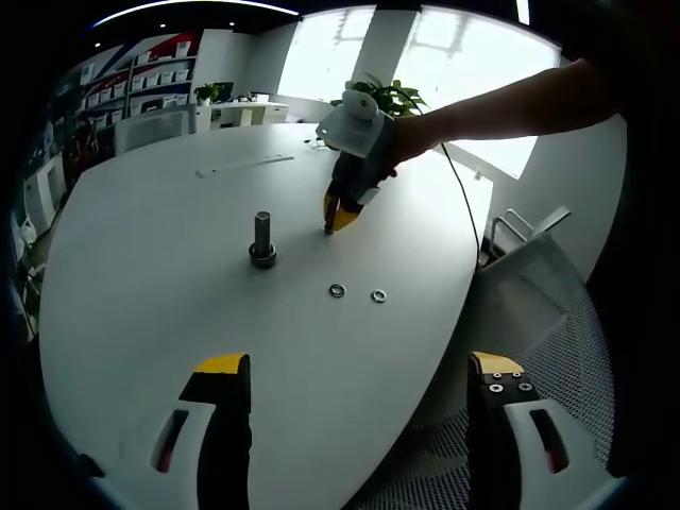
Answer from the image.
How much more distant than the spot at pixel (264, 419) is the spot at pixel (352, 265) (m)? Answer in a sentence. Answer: The spot at pixel (352, 265) is 0.173 metres farther back.
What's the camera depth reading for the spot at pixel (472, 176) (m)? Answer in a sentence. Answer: It's 1.342 metres away.
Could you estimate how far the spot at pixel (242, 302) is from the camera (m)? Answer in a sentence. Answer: It's about 0.219 metres away.
